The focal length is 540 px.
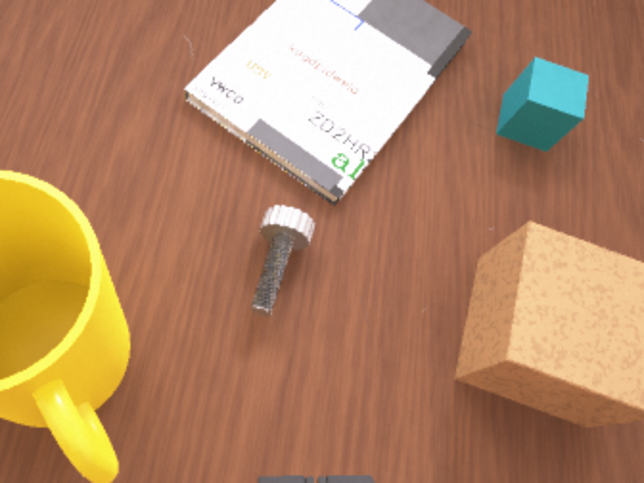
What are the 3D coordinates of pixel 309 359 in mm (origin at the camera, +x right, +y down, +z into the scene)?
(-8, 64, 286)

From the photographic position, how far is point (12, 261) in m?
0.232

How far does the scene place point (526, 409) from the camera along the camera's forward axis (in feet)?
1.004

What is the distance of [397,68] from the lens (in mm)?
371

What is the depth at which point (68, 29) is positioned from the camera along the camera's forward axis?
335 millimetres

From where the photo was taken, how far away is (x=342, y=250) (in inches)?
12.53

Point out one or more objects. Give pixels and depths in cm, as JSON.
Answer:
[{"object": "cube", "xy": [543, 104], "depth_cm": 35.2}, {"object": "box", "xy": [568, 328], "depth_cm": 27.2}, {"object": "bolt", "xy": [284, 236], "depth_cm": 29.1}, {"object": "book", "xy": [328, 71], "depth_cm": 35.7}]

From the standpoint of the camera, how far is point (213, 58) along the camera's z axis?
35.3 cm

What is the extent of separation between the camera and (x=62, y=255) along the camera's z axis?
0.766ft

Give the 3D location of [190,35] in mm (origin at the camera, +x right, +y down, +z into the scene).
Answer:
(-89, -136, 356)

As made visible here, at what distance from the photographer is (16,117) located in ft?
0.988
